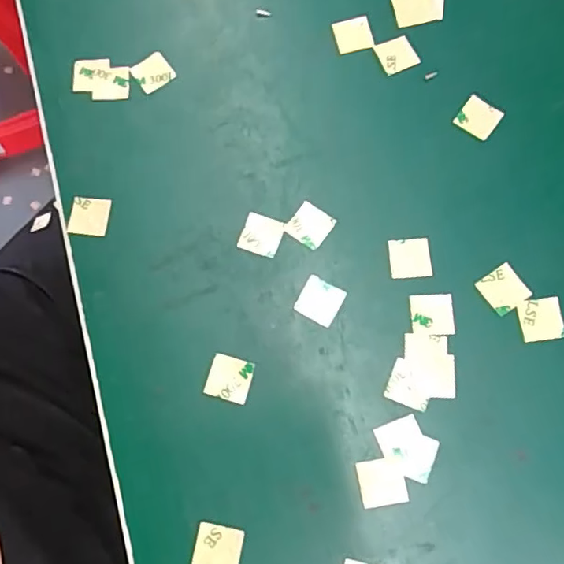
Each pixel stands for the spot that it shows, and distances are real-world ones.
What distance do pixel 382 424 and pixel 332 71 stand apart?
0.15 m

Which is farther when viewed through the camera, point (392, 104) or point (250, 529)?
point (392, 104)

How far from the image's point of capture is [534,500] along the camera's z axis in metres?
0.19

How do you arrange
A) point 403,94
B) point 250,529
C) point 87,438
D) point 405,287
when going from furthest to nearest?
1. point 87,438
2. point 403,94
3. point 405,287
4. point 250,529

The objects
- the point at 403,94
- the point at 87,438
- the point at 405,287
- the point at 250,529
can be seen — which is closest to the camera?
the point at 250,529

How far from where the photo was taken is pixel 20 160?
99.1 centimetres

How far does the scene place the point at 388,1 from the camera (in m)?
0.24

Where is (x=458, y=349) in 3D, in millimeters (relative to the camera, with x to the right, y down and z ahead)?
(64, 25, 201)

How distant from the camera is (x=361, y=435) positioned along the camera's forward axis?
0.639ft

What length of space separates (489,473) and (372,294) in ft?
0.24

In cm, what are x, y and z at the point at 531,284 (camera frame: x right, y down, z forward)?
(9.4, 0.1, 20.6)

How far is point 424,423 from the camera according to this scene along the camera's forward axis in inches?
7.66

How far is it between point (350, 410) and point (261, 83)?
139 millimetres

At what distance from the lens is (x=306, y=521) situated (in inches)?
7.39

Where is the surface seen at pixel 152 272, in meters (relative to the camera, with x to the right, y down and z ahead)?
(-0.050, -0.004, 0.212)

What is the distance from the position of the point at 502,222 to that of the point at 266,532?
14.4 centimetres

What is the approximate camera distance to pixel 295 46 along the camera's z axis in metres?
0.24

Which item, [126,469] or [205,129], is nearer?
[126,469]

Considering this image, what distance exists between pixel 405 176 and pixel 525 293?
0.211 ft

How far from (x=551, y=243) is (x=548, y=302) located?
0.02m

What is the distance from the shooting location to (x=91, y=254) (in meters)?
0.21

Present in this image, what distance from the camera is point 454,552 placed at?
0.605 feet

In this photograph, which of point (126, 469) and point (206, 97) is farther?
point (206, 97)
